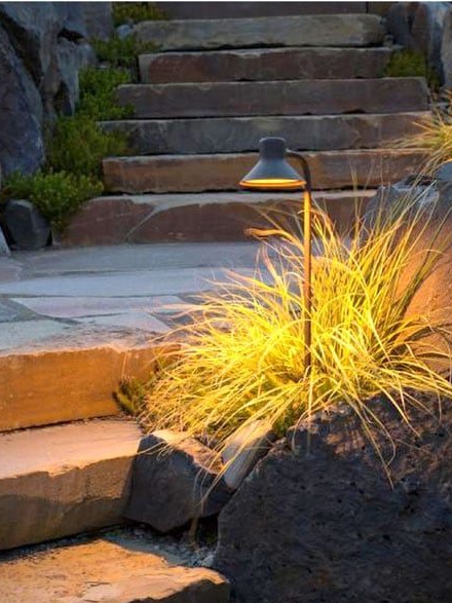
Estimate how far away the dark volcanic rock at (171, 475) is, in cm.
298.4
